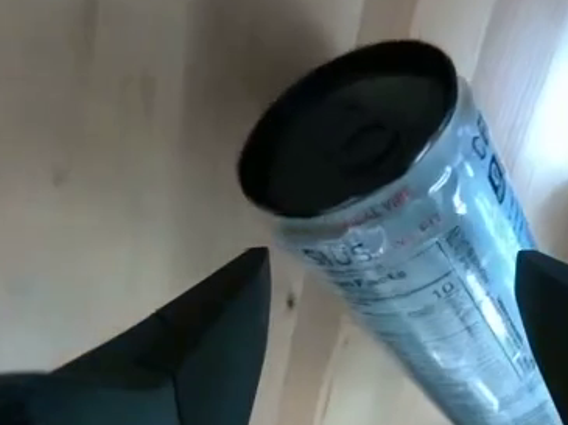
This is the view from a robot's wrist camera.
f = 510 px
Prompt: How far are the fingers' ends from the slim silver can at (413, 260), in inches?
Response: roughly 0.4 in

